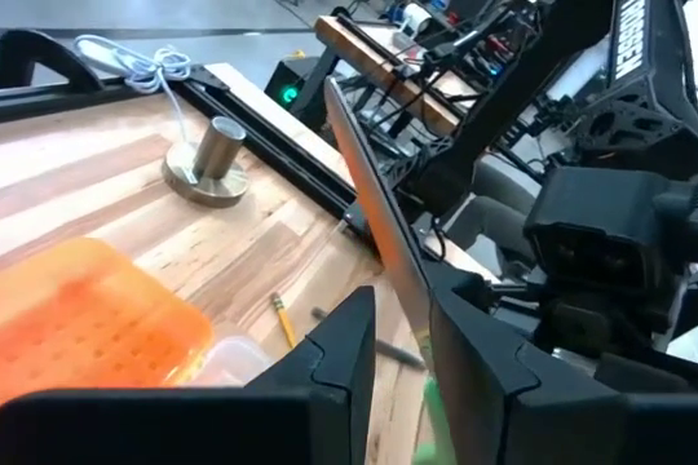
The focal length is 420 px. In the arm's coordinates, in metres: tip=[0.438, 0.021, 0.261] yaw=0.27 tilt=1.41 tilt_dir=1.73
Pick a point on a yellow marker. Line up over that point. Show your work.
Yellow marker: pixel (277, 297)
Going straight down, the gripper lands: below the image
Gap right in the image ≈ 0.026 m
Gap up in the image ≈ 0.256 m
Image right, in the arm's axes = (cos(yaw), sin(yaw)) = (cos(0.27), sin(0.27)) = (0.964, 0.267)
Image up, in the arm's axes = (-sin(yaw), cos(yaw)) = (-0.267, 0.964)
Move = gap right * image right + gap up * image up = 0.026 * (0.964, 0.267) + 0.256 * (-0.267, 0.964) = (-0.043, 0.254) m
Target = tip + move = (0.438, 0.021) + (-0.043, 0.254) = (0.395, 0.275) m
Distance to move = sqrt((-0.043)^2 + 0.254^2) = 0.258 m
Lined up to begin with (within 0.02 m)? 0.258 >= 0.02, so no
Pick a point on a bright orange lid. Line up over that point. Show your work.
Bright orange lid: pixel (70, 322)
Going straight down, the gripper lands: below the image
Gap right in the image ≈ -0.114 m
Gap up in the image ≈ 0.140 m
Image right, in the arm's axes = (cos(yaw), sin(yaw)) = (cos(0.27), sin(0.27)) = (0.964, 0.267)
Image up, in the arm's axes = (-sin(yaw), cos(yaw)) = (-0.267, 0.964)
Move = gap right * image right + gap up * image up = -0.114 * (0.964, 0.267) + 0.140 * (-0.267, 0.964) = (-0.147, 0.105) m
Target = tip + move = (0.438, 0.021) + (-0.147, 0.105) = (0.291, 0.126) m
Distance to move = sqrt((-0.147)^2 + 0.105^2) = 0.181 m
Lined up to begin with (within 0.02 m)? 0.181 >= 0.02, so no
